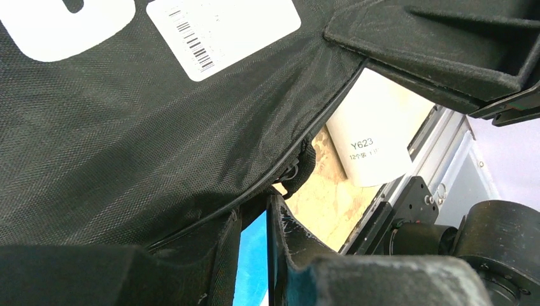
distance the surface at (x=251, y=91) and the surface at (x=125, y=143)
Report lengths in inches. about 2.1 in
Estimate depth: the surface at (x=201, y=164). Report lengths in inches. about 4.2 in
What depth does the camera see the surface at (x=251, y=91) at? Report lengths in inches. about 4.7 in
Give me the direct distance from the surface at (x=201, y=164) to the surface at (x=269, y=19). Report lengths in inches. about 2.8 in
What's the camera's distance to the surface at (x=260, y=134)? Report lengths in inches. about 4.6 in
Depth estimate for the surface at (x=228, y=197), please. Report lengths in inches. about 4.4 in
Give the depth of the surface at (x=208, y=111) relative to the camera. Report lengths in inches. about 4.4 in
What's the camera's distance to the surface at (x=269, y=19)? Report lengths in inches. about 4.8 in
